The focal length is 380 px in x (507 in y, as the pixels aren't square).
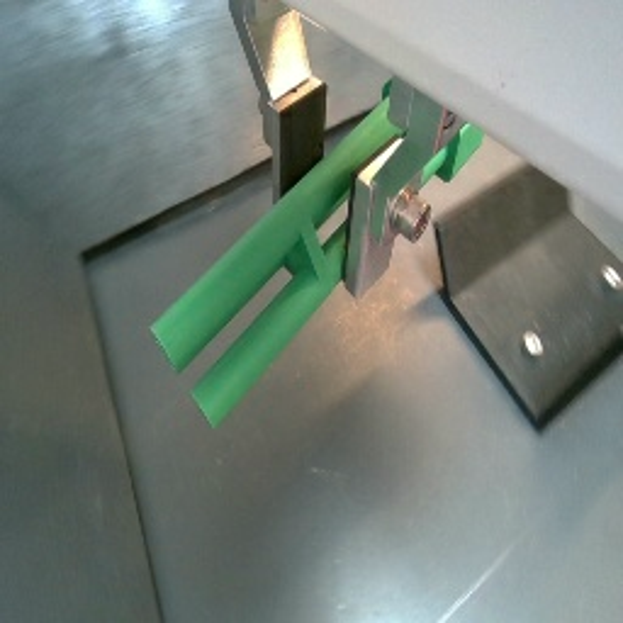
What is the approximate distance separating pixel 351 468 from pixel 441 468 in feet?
0.161

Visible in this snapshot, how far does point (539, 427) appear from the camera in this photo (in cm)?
21.3

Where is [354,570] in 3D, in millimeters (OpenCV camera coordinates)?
(24, 94, 186)

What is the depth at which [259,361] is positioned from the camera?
129 mm

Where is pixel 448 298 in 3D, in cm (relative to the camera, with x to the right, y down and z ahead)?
(9.4, -0.8, 24.6)

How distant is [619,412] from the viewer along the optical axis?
0.220m

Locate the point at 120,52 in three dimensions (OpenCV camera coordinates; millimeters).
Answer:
(-125, -133, 256)

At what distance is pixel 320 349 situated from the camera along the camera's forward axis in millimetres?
238

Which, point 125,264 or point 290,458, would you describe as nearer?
point 290,458

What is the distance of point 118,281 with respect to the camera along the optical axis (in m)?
0.260

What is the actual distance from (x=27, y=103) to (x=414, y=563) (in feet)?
1.002

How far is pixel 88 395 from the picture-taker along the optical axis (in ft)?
0.673

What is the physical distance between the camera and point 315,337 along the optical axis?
0.793ft

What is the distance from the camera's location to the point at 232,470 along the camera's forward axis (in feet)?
0.677

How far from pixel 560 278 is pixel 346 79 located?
198mm

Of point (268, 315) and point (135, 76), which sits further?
point (135, 76)

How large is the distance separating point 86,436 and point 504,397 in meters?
0.231

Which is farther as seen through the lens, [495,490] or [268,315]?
[495,490]

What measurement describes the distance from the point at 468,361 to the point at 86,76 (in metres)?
0.283

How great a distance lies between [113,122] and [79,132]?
0.022m

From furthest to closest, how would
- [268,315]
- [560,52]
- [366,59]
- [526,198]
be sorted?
[366,59] > [526,198] > [268,315] > [560,52]

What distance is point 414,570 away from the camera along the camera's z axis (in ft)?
0.609

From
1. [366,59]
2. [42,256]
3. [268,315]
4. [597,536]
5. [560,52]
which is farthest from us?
[366,59]
